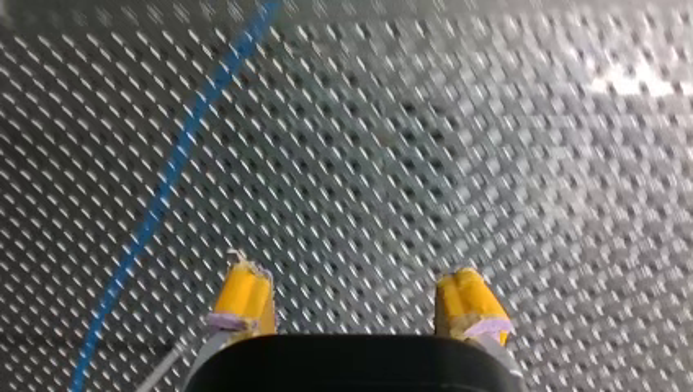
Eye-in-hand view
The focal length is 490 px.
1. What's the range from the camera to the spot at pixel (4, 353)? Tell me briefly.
Maybe 45.9 centimetres.
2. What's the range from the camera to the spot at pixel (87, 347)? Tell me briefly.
Maybe 44.2 centimetres.
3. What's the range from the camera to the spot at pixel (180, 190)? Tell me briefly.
Maybe 38.9 centimetres.
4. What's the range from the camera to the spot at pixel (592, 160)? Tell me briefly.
Maybe 33.6 centimetres.
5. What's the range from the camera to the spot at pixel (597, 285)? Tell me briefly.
Maybe 35.8 centimetres.
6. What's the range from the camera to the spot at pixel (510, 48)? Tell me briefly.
Maybe 32.4 centimetres.
